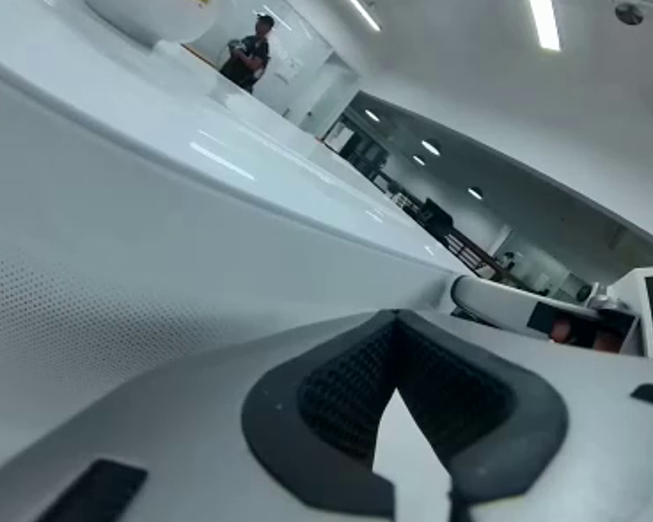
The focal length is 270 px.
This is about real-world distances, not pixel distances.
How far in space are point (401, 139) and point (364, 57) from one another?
200.7 centimetres

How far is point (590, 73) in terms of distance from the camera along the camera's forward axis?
1601 mm

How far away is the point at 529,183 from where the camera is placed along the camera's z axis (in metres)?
3.490

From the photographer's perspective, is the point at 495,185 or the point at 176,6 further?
the point at 495,185

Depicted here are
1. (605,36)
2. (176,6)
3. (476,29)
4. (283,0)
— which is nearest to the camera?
(176,6)

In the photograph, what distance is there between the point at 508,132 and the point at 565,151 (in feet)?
2.544

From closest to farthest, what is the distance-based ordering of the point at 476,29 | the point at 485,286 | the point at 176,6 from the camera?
the point at 176,6 → the point at 485,286 → the point at 476,29

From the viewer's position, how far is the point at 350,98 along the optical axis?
15.734 ft

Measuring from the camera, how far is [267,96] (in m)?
4.509

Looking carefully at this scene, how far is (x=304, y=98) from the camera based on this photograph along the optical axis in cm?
481.7

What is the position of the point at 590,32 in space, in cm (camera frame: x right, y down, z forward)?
(260.5, -216.6, 117.7)

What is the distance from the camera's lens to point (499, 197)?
12.755 ft

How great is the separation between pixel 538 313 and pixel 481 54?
14.945ft

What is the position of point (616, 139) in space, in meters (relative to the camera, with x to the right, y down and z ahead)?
(3.025, -1.080, 1.570)

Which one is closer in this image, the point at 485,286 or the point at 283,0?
the point at 485,286

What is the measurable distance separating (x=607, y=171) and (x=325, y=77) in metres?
5.150

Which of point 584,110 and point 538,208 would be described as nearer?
point 584,110

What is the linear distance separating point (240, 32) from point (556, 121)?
5.077 metres

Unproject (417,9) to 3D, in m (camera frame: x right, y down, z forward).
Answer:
(1.320, -4.077, 2.942)

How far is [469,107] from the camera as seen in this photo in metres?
2.947

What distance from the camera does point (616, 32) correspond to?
93.1cm

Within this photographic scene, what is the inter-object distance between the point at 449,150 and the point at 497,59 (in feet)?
6.664

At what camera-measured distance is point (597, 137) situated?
1735mm
